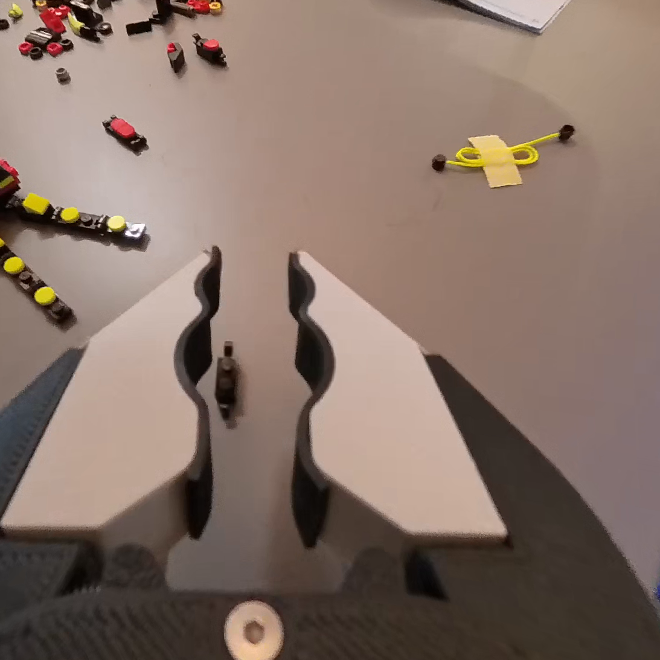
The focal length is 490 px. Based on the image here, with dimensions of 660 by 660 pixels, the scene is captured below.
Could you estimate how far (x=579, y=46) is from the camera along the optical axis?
0.984 ft

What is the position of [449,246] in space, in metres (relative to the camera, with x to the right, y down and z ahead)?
(0.051, -0.039, 0.227)

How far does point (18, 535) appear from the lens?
5.9 cm

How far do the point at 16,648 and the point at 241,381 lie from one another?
14.4 cm

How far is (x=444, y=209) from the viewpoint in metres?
0.24

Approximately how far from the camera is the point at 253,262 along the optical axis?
0.21 metres

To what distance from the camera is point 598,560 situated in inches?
2.70

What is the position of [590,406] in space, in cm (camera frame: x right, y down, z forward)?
(9.3, 2.7, 19.9)

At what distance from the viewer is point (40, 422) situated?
0.240 ft

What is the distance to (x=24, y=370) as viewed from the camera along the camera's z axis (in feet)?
0.60

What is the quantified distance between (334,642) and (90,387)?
5.5 cm

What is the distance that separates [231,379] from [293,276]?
0.229 feet

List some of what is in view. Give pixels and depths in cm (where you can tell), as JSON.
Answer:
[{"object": "yellow string", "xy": [499, 152]}, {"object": "table", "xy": [305, 107], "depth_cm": 26.3}]

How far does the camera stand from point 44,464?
6.7 cm
